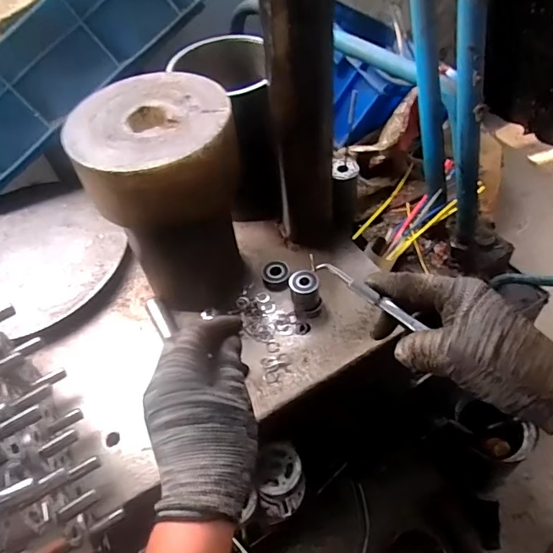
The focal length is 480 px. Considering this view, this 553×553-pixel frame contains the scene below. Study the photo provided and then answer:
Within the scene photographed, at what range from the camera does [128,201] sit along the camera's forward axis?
0.409 m

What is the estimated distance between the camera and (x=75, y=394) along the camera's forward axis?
0.526 metres

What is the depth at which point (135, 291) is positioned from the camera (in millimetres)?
583

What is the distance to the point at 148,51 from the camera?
2.063 feet

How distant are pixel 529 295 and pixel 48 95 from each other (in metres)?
0.747

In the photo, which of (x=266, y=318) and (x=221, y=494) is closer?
(x=221, y=494)

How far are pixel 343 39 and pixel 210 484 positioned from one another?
23.72 inches

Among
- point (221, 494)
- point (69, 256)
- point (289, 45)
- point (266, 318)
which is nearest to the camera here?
point (221, 494)

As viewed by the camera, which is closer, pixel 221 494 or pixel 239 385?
pixel 221 494

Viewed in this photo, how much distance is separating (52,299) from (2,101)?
269mm

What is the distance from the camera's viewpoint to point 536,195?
49.71 inches

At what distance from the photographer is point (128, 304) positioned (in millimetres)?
572

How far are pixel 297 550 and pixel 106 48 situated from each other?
2.620 feet

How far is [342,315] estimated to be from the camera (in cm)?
53.7

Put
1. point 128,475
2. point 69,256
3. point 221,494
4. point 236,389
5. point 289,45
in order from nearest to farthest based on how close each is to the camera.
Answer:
point 221,494 < point 236,389 < point 289,45 < point 128,475 < point 69,256

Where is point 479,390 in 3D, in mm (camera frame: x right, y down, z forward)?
(138, 78, 330)

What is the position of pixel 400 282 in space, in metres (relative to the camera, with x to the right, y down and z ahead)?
(0.097, 0.005, 0.380)

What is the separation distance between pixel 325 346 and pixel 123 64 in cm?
44.3

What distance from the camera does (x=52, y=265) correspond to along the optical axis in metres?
0.592

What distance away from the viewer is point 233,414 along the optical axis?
34.0 cm

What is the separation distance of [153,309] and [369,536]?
0.530m

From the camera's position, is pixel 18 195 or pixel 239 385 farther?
pixel 18 195

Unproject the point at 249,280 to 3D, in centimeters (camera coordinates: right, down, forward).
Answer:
(-3.2, 0.5, 58.3)
